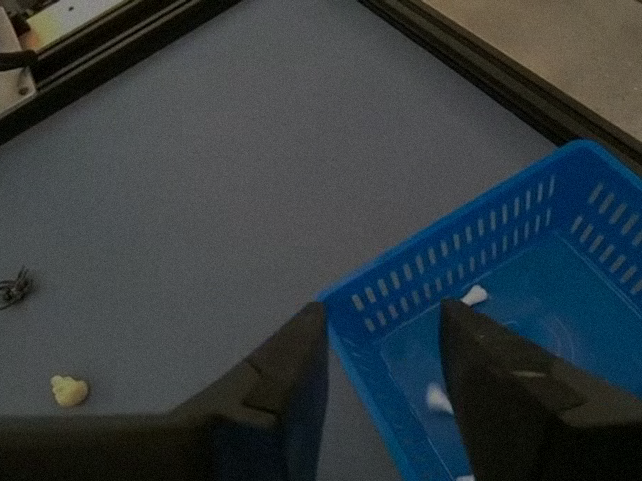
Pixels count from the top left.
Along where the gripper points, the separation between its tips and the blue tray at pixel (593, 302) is 108 mm.
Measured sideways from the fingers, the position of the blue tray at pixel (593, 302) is 117 mm to the right.
